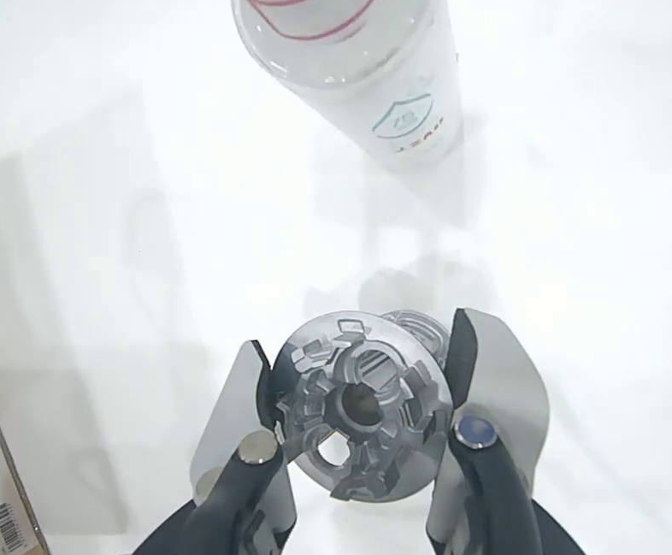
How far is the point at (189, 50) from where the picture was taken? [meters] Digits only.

0.192

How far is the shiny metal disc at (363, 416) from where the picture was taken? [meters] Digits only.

0.102

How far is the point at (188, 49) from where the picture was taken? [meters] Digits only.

0.192

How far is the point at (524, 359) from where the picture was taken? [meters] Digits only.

0.095

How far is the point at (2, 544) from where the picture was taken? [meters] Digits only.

0.255

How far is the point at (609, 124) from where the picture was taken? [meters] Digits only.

0.138

